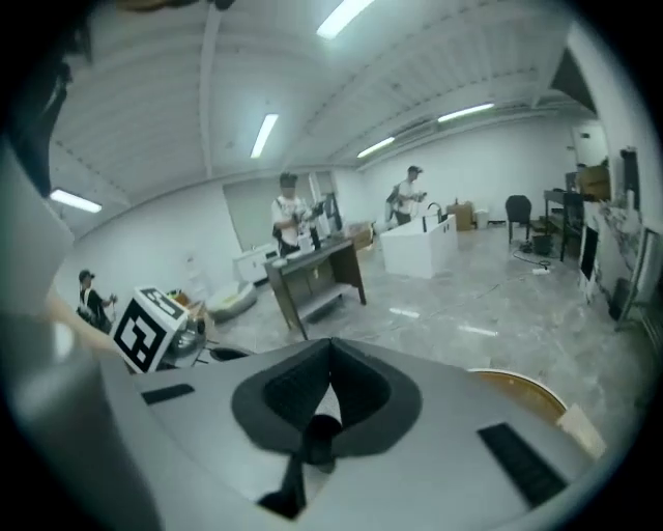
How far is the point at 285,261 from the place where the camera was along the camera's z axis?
1.074 metres

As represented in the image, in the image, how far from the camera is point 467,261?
5.665 feet

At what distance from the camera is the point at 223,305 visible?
2.035 m

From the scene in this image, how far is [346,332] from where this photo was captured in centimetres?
129.0

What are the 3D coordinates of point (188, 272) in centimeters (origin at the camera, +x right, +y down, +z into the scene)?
(-287.8, 19.3, 248.9)

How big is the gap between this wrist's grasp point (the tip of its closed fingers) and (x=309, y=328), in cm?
151.3

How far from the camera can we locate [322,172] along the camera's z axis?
14.693 ft

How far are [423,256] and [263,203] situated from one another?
3.572 metres

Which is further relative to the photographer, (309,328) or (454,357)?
(309,328)

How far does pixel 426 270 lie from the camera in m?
1.685

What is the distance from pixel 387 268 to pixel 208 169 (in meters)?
3.705

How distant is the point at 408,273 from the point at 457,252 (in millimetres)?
1073

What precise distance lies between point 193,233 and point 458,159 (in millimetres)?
6395

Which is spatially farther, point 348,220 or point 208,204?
point 348,220

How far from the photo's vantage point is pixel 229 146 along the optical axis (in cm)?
177.2

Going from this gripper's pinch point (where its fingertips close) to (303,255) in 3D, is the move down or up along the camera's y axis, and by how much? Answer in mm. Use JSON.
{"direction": "up", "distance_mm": 106}

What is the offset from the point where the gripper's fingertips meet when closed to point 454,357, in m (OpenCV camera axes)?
(0.775, 0.537, 0.625)

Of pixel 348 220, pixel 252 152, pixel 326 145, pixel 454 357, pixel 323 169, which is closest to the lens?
pixel 454 357

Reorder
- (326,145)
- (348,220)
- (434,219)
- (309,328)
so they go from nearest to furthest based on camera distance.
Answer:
(309,328), (434,219), (326,145), (348,220)

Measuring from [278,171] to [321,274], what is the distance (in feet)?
11.106

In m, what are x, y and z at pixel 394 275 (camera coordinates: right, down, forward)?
(0.871, 0.175, 2.054)

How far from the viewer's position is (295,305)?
1563 mm

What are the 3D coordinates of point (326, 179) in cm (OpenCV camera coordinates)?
(-12.9, -261.4, 458.8)

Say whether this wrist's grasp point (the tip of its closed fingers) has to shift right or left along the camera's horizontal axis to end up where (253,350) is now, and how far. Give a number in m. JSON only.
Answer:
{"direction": "left", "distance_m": 0.750}

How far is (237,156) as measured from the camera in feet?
8.318

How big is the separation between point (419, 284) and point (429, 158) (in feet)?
12.732

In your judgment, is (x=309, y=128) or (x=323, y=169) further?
(x=323, y=169)
